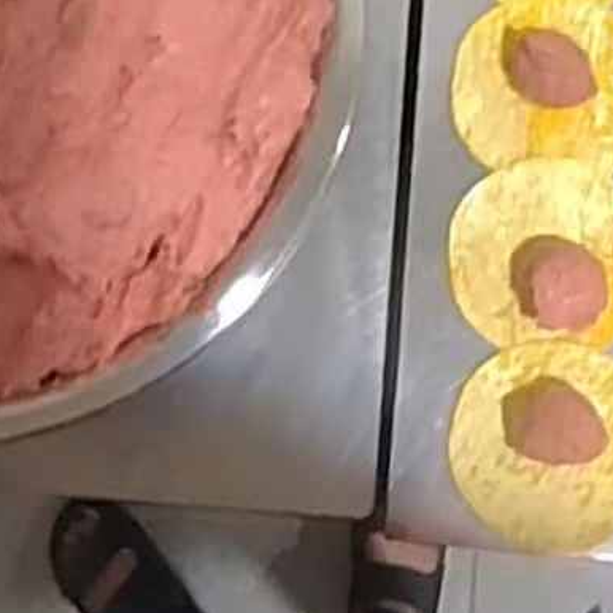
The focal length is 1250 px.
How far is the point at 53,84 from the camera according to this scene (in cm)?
39.3

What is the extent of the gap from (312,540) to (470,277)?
31.80 inches

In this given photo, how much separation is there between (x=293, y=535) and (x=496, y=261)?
81.8 cm

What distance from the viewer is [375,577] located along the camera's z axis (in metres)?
1.22

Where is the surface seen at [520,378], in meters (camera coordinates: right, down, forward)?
(0.089, 0.030, 0.522)

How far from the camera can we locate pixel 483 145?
0.53 meters

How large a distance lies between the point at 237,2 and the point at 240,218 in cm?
7.3

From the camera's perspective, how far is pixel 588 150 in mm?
527

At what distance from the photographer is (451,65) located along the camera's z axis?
1.732 feet

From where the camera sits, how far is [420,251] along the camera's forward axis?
52.4cm

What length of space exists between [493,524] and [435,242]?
0.391 ft

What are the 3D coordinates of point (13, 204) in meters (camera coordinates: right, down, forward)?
(-0.093, -0.033, 0.397)

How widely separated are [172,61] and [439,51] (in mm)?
160

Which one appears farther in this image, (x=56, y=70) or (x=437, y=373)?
(x=437, y=373)

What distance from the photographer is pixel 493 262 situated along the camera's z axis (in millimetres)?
524

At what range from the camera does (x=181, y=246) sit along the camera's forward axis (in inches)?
16.48

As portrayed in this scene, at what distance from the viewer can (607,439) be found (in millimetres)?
511

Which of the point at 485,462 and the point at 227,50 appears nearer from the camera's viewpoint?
the point at 227,50

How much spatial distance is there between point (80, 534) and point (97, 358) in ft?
2.94

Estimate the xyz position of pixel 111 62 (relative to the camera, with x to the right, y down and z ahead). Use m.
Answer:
(-0.062, -0.078, 0.395)
